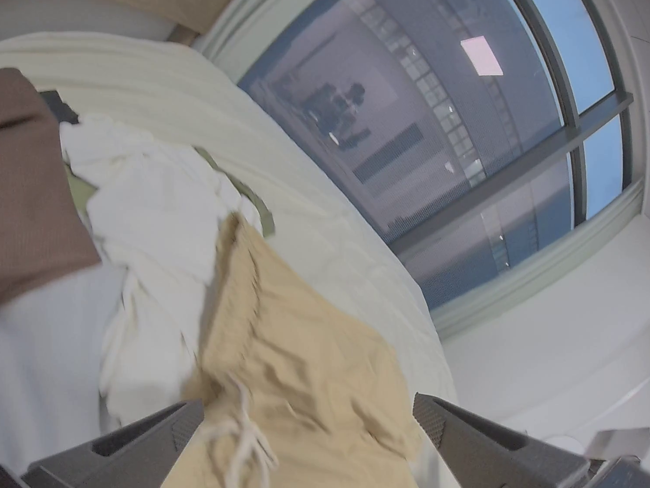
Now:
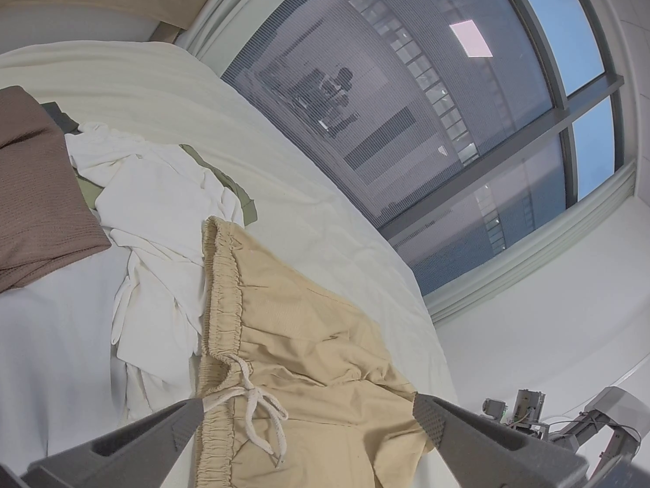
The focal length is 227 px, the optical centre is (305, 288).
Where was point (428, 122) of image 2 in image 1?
[436, 139]
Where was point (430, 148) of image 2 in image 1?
[437, 164]
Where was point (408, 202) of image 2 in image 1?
[416, 218]
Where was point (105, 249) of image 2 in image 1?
[94, 266]
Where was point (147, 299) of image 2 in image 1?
[147, 335]
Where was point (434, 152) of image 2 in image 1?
[441, 168]
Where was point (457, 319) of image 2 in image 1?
[461, 338]
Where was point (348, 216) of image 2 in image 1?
[359, 232]
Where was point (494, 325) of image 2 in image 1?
[499, 344]
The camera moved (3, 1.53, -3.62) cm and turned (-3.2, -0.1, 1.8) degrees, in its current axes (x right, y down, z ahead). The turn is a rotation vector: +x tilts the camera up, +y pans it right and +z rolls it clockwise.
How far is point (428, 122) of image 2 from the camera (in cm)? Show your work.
In image 1: (436, 139)
Lens distortion: too large to triangulate
Depth by eye ≈ 97.9 cm
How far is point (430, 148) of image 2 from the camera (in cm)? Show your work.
In image 1: (437, 164)
Lens distortion: too large to triangulate
Depth by eye ≈ 108.9 cm
